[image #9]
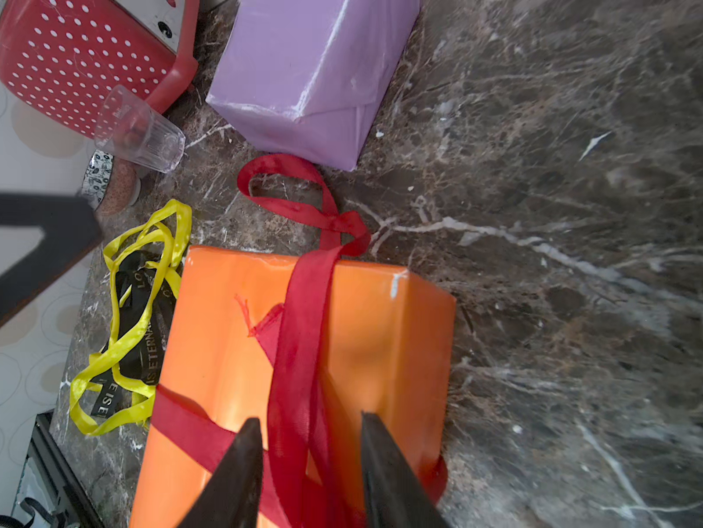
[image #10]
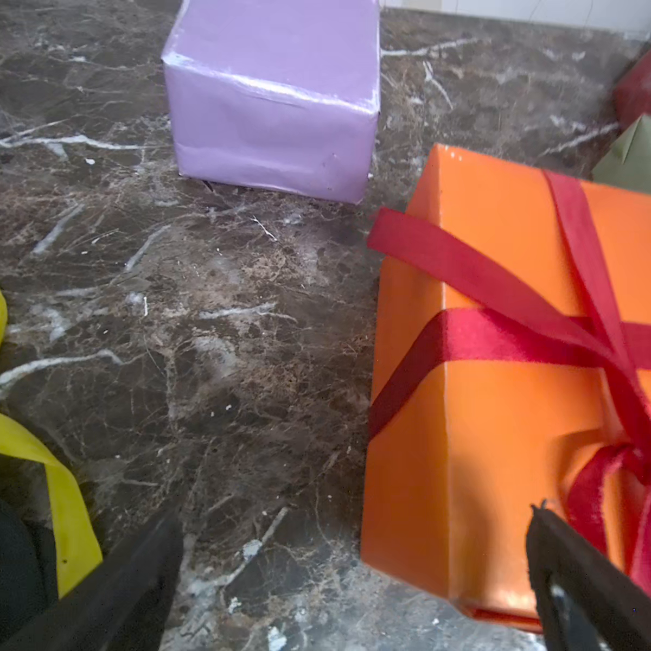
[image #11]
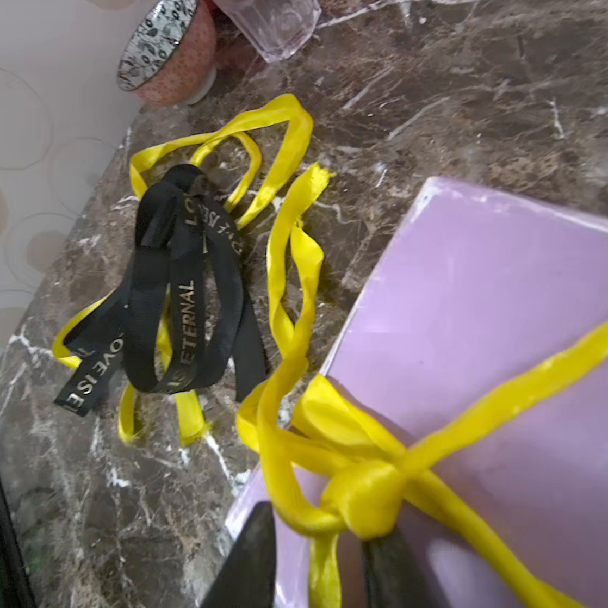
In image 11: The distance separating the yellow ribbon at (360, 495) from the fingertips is 24 millimeters.
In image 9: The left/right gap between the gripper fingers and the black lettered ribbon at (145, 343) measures 209 millimeters left.
